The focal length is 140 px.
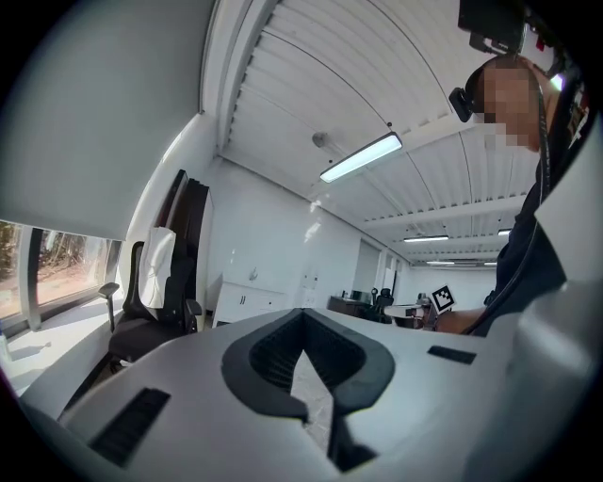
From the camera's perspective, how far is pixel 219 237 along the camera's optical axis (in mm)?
2262

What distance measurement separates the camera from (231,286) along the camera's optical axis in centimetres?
188.1

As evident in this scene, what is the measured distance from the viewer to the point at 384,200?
9.099ft

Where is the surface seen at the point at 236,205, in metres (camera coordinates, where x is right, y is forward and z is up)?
(-1.215, 2.463, 0.654)

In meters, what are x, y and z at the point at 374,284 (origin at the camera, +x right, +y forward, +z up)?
(2.707, 4.862, -1.659)

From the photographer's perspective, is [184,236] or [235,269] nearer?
[184,236]

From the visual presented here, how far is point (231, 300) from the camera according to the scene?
1.861 meters

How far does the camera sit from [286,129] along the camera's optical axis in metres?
1.724

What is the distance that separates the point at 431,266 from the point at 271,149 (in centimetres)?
669.4

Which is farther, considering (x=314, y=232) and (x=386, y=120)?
(x=314, y=232)

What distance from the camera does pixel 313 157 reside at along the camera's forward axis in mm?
2178

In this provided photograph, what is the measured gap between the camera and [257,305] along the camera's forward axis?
6.768 feet

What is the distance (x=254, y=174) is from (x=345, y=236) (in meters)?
2.814

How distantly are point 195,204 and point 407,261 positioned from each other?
286.38 inches

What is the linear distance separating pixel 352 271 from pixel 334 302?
4.033ft

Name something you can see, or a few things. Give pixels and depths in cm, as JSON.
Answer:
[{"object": "cabinet", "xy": [247, 301], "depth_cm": 198.2}]

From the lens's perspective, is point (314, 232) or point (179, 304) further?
point (314, 232)

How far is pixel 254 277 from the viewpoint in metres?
2.518
